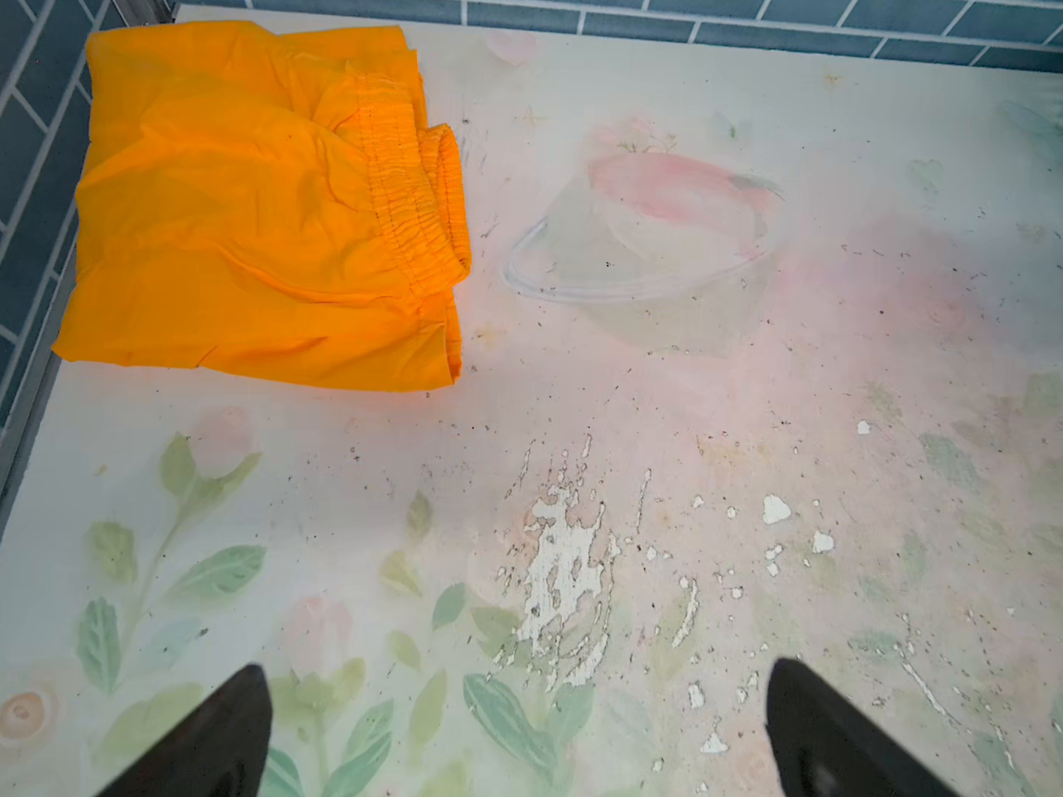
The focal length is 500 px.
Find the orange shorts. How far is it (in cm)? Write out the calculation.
Pixel: (272, 252)
Edge pixels: (255, 376), (287, 35)
Size in the image = sqrt((287 - 255)**2 + (376 - 35)**2) = 342 px
Physical size ~ 24.9 cm
Depth = focal length * physical size / size in the image = 500 * 24.9 / 342 = 36.4 cm
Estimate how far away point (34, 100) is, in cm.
39.3
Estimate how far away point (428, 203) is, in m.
0.346
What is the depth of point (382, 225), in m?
0.343
